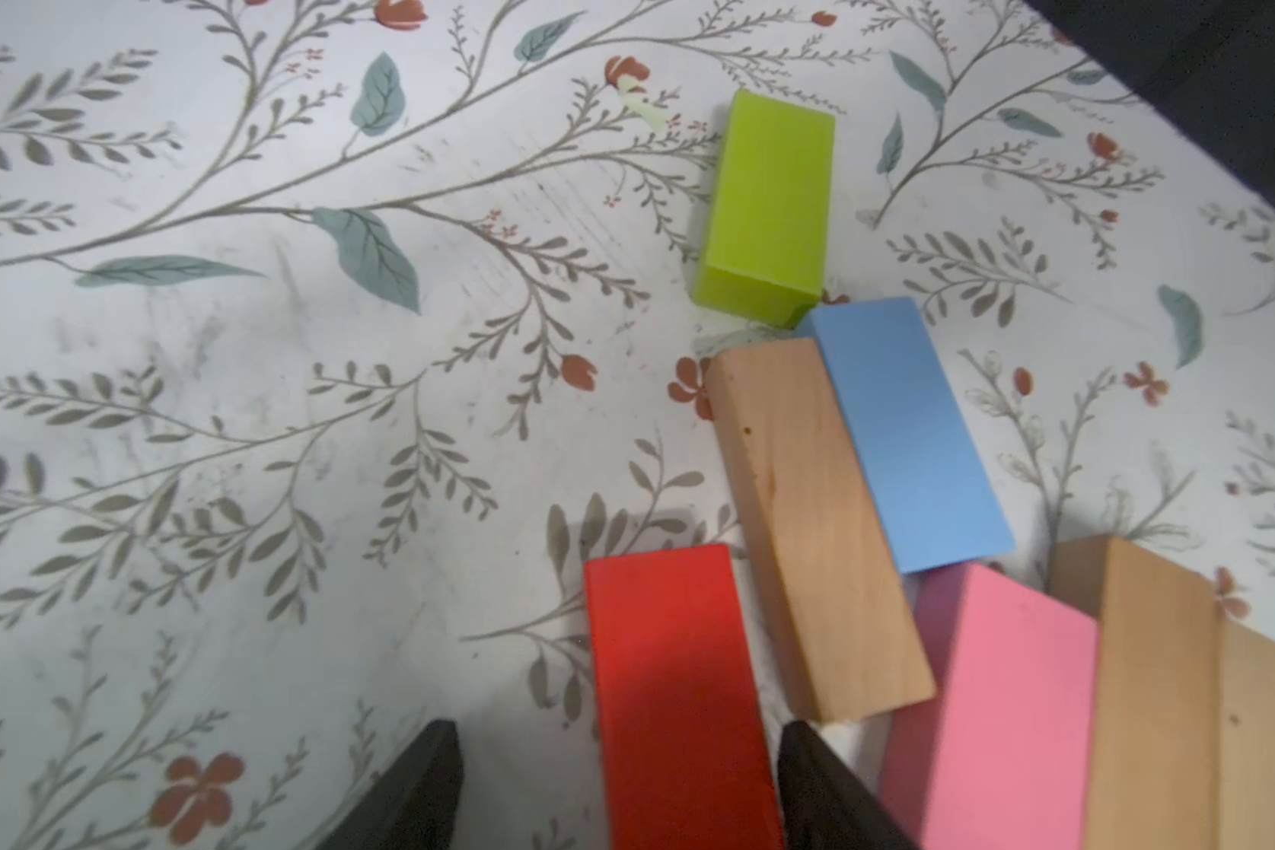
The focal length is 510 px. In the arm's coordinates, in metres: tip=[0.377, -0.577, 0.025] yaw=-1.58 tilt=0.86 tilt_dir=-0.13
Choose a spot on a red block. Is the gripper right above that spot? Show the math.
Red block: at (675, 673)
Where the gripper would land: (615, 743)
Error right in the image ~ 0.010 m
Error up in the image ~ 0.011 m
Image right, in the arm's axes = (cos(yaw), sin(yaw)) = (cos(-1.58), sin(-1.58)) = (-0.009, -1.000)
Image up, in the arm's axes = (-sin(yaw), cos(yaw)) = (1.000, -0.009)
Move = error right * image right + error up * image up = 0.010 * (-0.009, -1.000) + 0.011 * (1.000, -0.009) = (0.011, -0.010) m
Goal = tip + move = (0.377, -0.577) + (0.011, -0.010) = (0.388, -0.587) m
Length of the move = sqrt(0.011**2 + (-0.010)**2) = 0.015 m
Lined up (within 0.02 m)? 0.015 < 0.02, so yes
